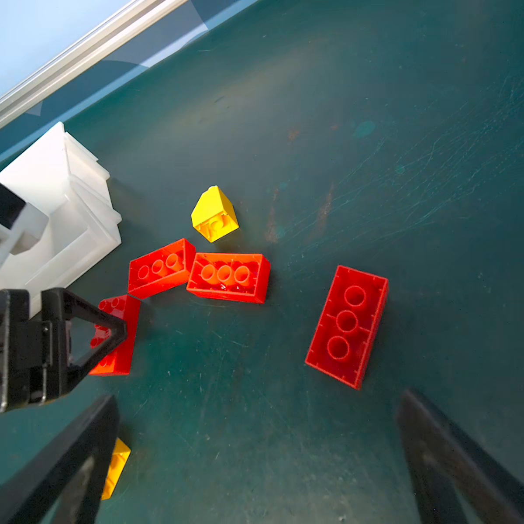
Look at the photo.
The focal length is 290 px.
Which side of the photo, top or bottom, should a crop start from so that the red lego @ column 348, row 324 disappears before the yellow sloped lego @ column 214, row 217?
Bottom.
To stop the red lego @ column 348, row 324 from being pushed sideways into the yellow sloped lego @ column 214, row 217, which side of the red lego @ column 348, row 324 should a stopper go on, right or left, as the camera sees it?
Left.
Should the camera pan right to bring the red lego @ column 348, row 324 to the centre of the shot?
Yes.
